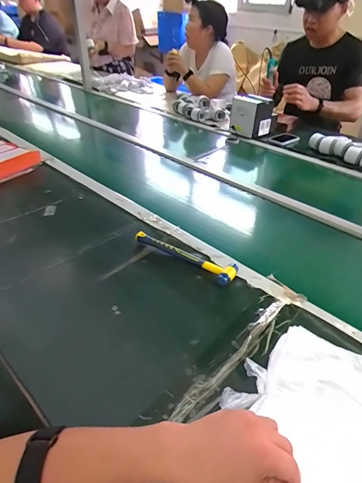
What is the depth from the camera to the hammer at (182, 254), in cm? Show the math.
Edge pixels: (135, 238), (236, 274)
Actual span across the line of sight ≈ 23.3 cm
Span in the image = sqrt((236 - 135)^2 + (274 - 238)^2) = 107 px
Focal length ≈ 320 px
Distance = focal length * actual span / span in the image = 320 * 23.3 / 107 = 69.7 cm
